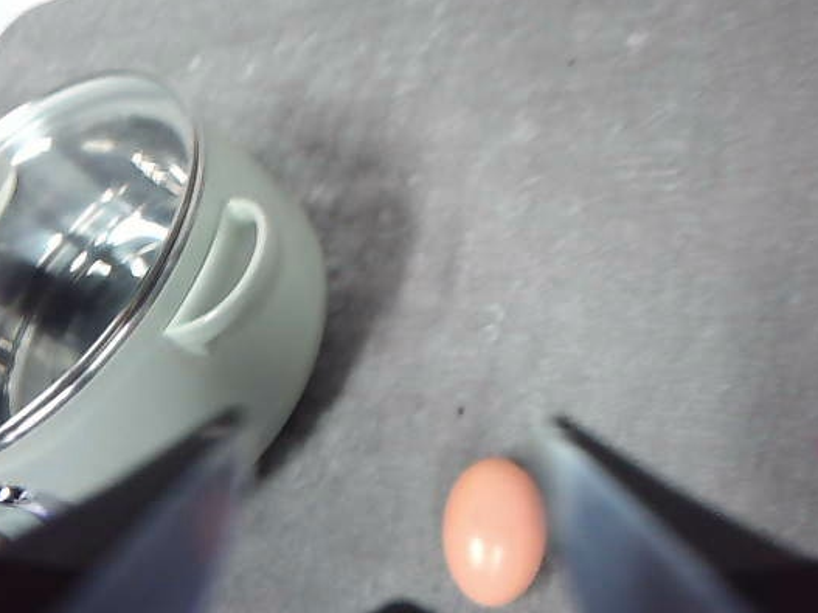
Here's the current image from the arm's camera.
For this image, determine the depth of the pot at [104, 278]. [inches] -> Close to 17.4 inches.
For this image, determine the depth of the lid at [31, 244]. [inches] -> Close to 16.7 inches.
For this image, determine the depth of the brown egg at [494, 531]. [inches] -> Close to 11.1 inches.
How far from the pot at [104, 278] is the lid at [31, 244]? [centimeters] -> Around 4.5 centimeters, point to point.
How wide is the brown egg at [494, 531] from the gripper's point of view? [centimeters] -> 4.2 centimeters
